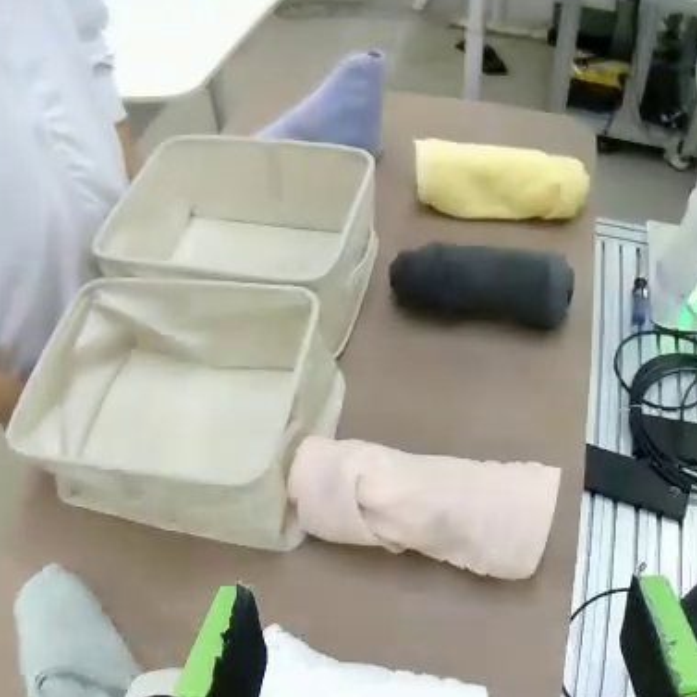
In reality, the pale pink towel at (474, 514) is 8.4 centimetres wide.
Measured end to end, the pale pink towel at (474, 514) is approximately 23.6 centimetres.
